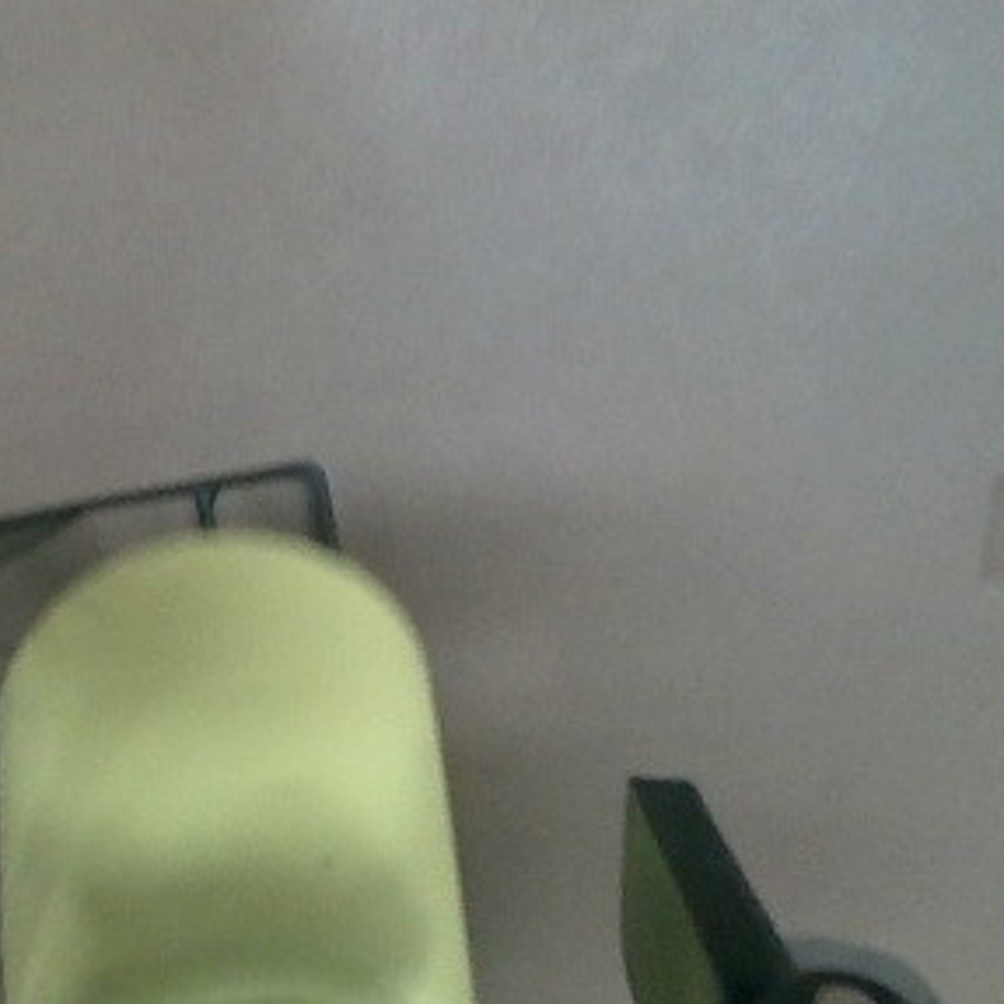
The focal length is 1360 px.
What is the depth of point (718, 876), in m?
0.125
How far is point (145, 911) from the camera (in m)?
0.164
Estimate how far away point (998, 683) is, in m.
0.294
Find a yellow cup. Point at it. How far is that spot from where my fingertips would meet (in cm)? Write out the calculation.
Where the fingertips would meet: pixel (238, 806), depth: about 16.4 cm
Yellow cup: pixel (232, 830), depth: about 17.0 cm
Ahead = object depth - fingertip depth = 17.0 - 16.4 = 0.6 cm
Right of the fingertips: about -0.1 cm
Down from the fingertips: about 0.5 cm
Straight-line distance = sqrt(ahead^2 + right^2 + down^2) = sqrt(0.6^2 + (-0.1)^2 + 0.5^2) = 0.8 cm
